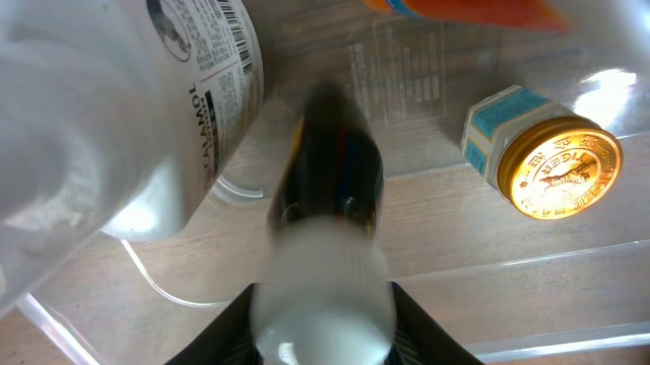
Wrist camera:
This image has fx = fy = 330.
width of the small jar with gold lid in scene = 1.6 inches
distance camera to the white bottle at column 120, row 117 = 2.2 inches
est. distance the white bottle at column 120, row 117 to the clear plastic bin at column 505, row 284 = 9.5 inches
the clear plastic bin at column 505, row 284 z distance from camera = 8.7 inches
